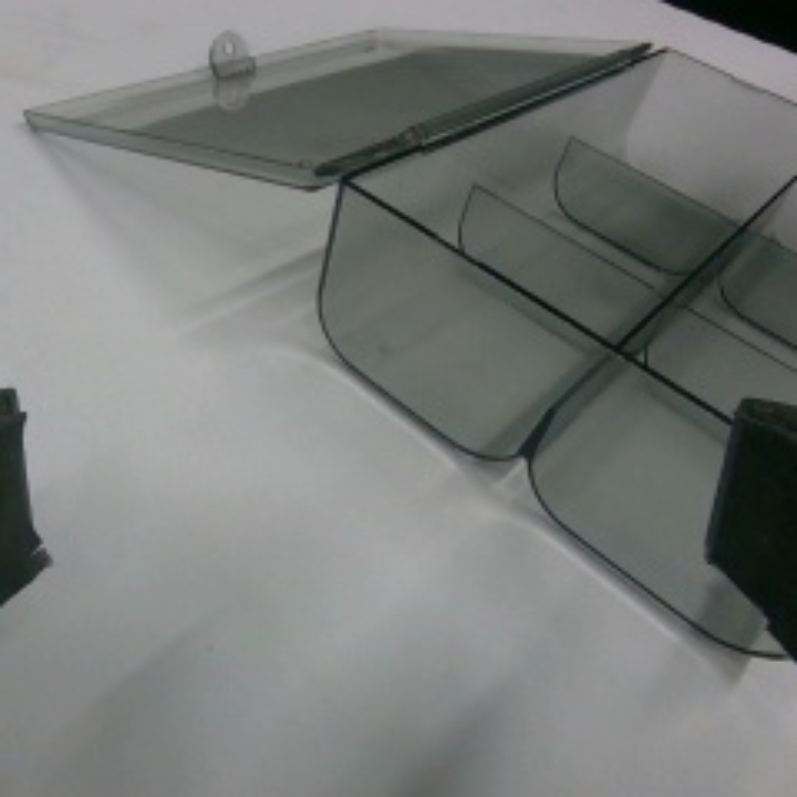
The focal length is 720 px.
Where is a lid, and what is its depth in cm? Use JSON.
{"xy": [290, 117], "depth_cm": 26.3}
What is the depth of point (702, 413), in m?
0.116
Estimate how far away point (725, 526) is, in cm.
7.9
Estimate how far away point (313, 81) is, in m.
0.290
